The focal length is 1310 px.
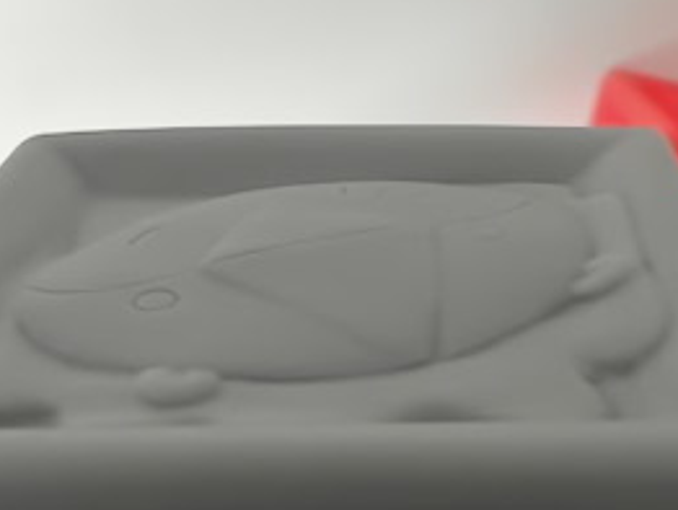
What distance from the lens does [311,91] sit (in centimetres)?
25.9

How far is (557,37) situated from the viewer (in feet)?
0.837

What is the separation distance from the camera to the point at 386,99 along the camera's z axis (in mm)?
259

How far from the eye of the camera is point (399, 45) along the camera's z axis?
25.6 centimetres

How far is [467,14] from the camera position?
0.834 feet

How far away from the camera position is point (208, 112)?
26.1cm

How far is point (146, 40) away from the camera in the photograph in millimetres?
257

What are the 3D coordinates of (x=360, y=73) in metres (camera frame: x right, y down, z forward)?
(0.004, -0.036, 0.258)

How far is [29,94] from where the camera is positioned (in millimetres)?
260

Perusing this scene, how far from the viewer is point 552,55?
0.256 metres
